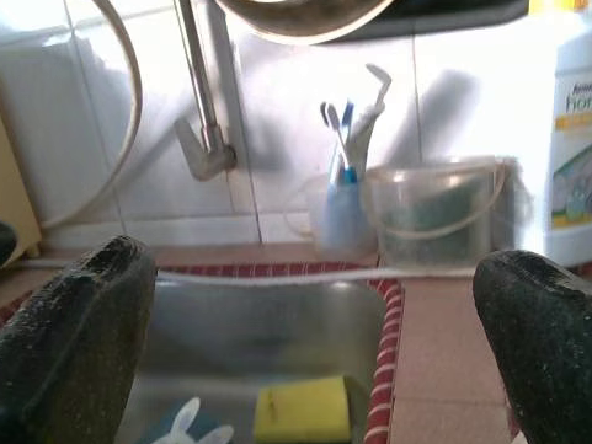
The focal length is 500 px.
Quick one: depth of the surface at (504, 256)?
It's 0.093 metres away.
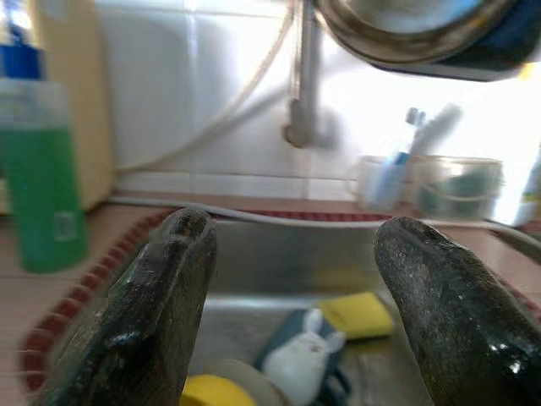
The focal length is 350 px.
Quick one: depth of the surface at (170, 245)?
It's 0.074 metres away.
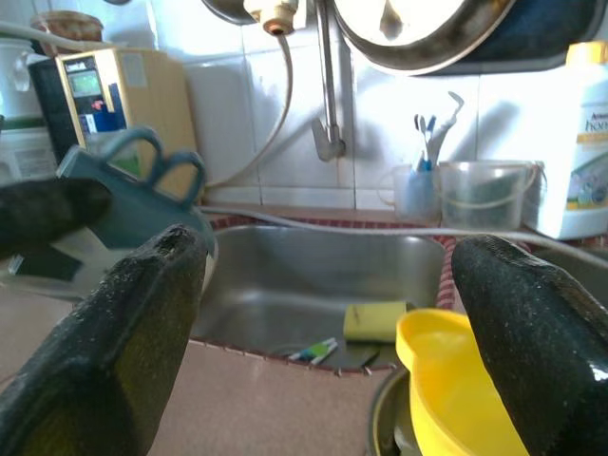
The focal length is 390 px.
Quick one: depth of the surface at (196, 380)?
It's 0.288 metres away.
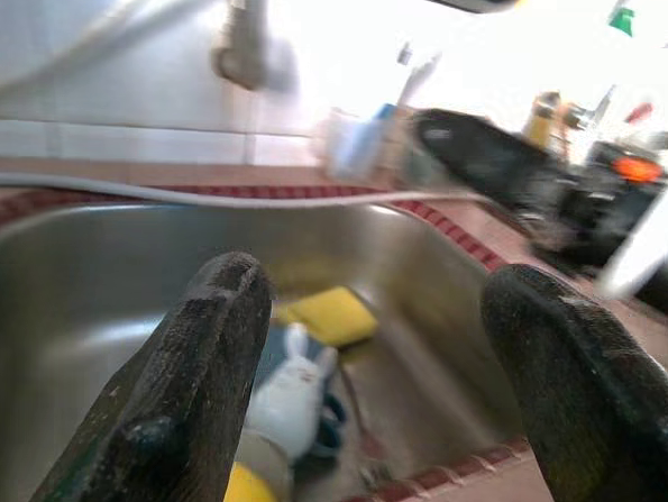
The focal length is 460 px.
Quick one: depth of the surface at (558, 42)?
It's 0.619 metres away.
